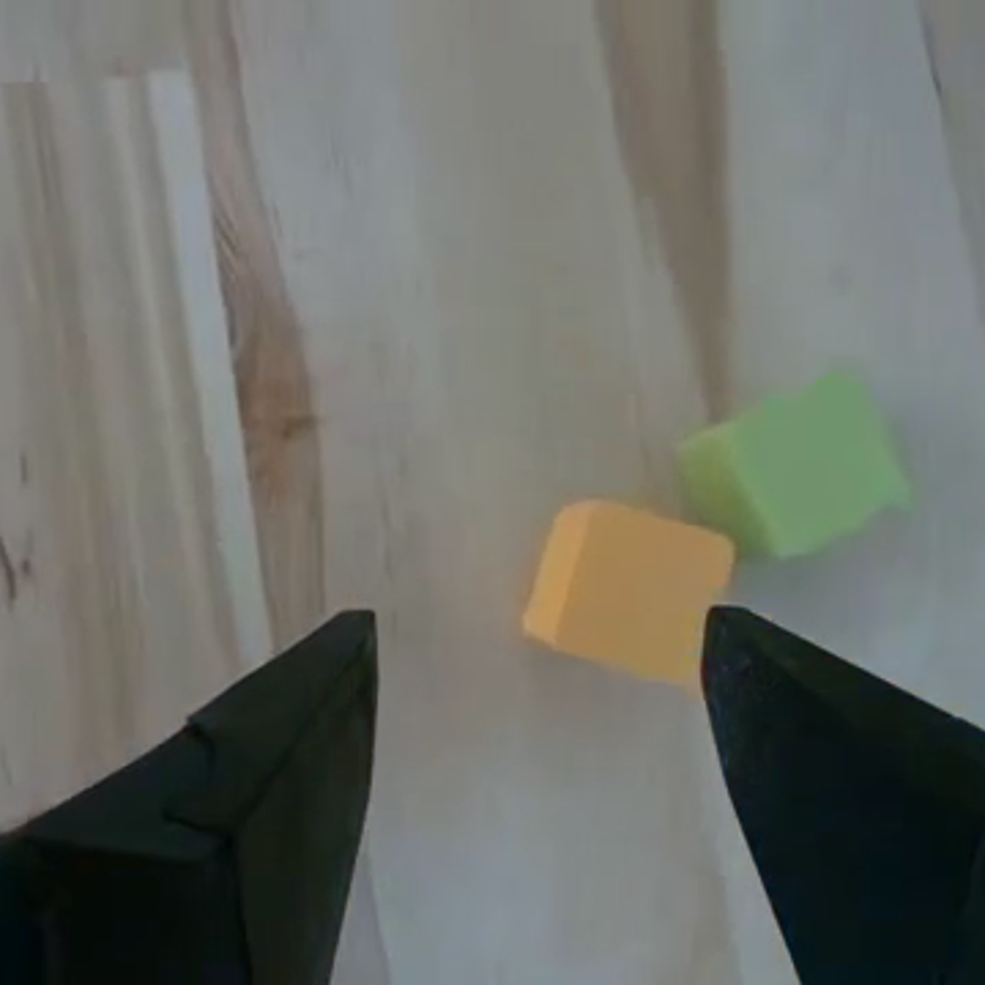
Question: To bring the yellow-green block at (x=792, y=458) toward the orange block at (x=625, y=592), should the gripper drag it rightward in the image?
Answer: no

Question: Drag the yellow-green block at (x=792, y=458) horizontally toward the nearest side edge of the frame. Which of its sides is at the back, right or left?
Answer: left

